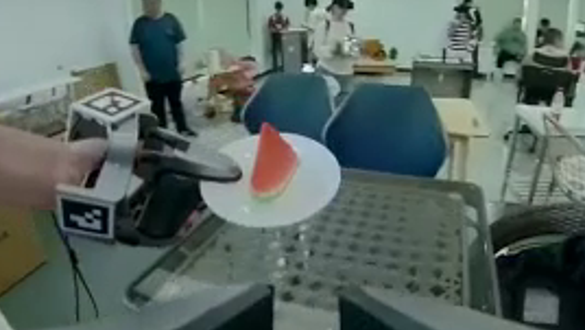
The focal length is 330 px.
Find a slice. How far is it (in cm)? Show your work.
Position in the image: (269, 156)
Edge pixels: (268, 199), (280, 134)
Apparent span = √((280 - 268)² + (199 - 134)²) = 66 px
Real span ≈ 6.9 cm
Depth = focal length × real span / apparent span = 330 × 6.9 / 66 = 34.5 cm
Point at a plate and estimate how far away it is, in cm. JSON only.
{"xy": [297, 193], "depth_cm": 34.2}
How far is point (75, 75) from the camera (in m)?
2.996
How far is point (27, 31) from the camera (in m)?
2.436
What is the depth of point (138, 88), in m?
3.874
